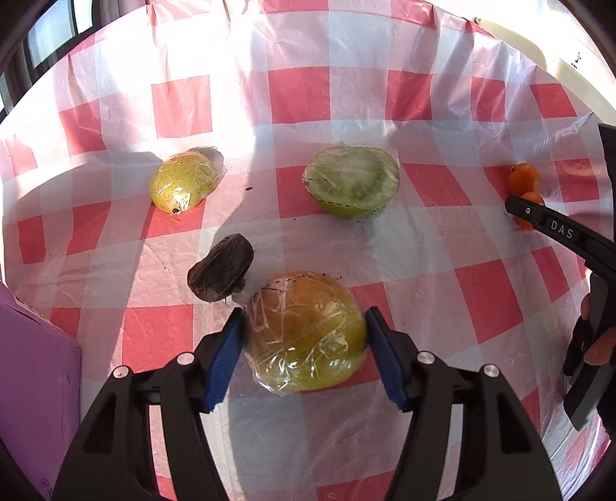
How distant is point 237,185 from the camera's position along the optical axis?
0.586 ft

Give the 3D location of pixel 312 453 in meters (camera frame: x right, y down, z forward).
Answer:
(0.003, 0.100, 0.087)

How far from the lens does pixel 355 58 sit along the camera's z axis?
154mm

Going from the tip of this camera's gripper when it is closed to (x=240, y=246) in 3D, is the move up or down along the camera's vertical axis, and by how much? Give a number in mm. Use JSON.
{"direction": "up", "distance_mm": 39}

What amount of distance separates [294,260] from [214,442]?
0.385 ft

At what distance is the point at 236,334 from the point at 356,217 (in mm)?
94

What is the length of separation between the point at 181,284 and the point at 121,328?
57mm

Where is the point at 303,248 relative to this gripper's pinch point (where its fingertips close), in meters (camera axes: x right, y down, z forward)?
(-0.002, -0.038, 0.019)

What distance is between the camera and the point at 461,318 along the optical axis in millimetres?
123

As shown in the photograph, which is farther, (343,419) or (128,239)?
(128,239)

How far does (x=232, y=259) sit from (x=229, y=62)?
15.9 centimetres

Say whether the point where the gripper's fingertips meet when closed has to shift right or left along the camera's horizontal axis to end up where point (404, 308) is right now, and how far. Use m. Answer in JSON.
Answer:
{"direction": "right", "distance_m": 0.057}

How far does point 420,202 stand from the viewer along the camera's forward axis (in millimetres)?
172

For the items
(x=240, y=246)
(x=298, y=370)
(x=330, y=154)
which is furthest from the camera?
(x=330, y=154)

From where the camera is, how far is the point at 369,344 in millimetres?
106

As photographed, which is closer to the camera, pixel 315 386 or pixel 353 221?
pixel 315 386

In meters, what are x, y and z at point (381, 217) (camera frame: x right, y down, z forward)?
(0.053, -0.025, 0.162)

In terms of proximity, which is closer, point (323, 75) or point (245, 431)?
point (245, 431)

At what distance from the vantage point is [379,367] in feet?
0.303

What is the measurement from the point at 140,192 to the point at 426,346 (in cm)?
25.9

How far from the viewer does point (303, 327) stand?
0.302 feet

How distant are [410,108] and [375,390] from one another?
9.66 inches

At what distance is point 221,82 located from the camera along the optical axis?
0.149 metres

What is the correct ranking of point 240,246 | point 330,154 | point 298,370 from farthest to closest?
point 330,154
point 240,246
point 298,370

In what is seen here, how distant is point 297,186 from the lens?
178 millimetres

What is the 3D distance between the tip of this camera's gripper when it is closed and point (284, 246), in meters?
0.046

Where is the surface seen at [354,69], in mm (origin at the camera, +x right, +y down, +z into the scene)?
(42, -165, 163)
